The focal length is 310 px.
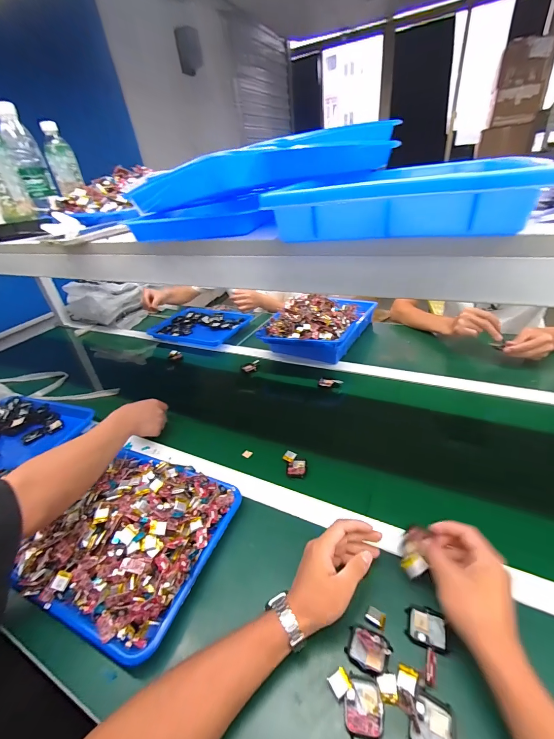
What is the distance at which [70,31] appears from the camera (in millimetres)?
1366

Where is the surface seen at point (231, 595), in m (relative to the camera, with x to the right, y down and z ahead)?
(-0.067, 0.329, 0.454)

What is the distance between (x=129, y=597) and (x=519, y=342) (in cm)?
90.8

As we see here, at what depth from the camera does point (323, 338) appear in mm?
798

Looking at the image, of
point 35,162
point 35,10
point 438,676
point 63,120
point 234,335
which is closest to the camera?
point 438,676

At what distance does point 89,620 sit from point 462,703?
1.437 feet

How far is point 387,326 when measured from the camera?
3.351ft

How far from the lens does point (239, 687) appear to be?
31.2cm

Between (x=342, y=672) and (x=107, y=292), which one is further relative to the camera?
(x=107, y=292)

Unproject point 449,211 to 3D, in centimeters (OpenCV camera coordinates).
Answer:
(13.0, -11.9, 23.5)

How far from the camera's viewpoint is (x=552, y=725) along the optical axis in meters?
0.249

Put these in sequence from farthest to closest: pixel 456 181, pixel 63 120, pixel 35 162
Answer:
pixel 63 120 → pixel 35 162 → pixel 456 181

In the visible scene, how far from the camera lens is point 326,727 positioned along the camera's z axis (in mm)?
314

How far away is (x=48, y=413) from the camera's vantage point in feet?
2.539

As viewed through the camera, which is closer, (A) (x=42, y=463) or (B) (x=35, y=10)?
(A) (x=42, y=463)

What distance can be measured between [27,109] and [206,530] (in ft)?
5.431

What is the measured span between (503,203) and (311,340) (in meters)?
0.582

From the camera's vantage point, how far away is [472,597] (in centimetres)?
32.4

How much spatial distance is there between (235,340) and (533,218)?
830 mm

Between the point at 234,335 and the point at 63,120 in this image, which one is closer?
the point at 234,335

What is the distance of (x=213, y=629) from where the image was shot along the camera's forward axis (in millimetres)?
428

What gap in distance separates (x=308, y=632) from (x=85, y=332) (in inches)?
50.29

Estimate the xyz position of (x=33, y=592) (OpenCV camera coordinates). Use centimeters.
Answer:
(-32.7, 30.0, 41.9)
